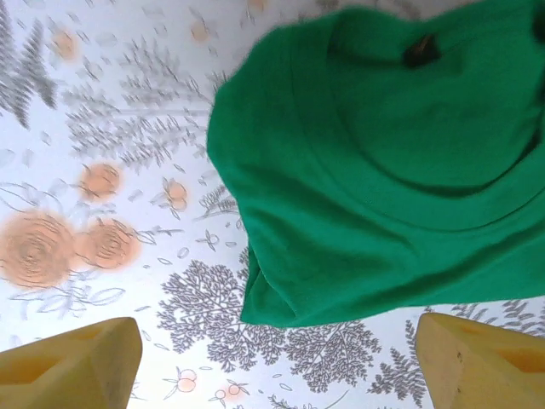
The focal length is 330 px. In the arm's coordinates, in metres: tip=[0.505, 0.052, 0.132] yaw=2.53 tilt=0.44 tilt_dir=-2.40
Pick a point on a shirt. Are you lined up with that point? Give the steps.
Shirt: pixel (383, 170)
Spot straight below the gripper: (262, 275)
Offset right in the picture ≈ 0.062 m
Offset up in the picture ≈ 0.051 m
Picture right, in the arm's axes = (cos(yaw), sin(yaw)) = (cos(2.53), sin(2.53)) = (-0.819, 0.574)
Picture up, in the arm's axes = (-sin(yaw), cos(yaw)) = (-0.574, -0.819)
Move = offset right · picture right + offset up · picture up = 0.062 · (-0.819, 0.574) + 0.051 · (-0.574, -0.819) = (-0.080, -0.006) m
Goal = tip + move = (0.505, 0.052) + (-0.080, -0.006) = (0.425, 0.046) m
Length of the move = √((-0.080)² + (-0.006)²) = 0.080 m
Lined up (within 0.02 m)? 0.080 ≥ 0.02, so no
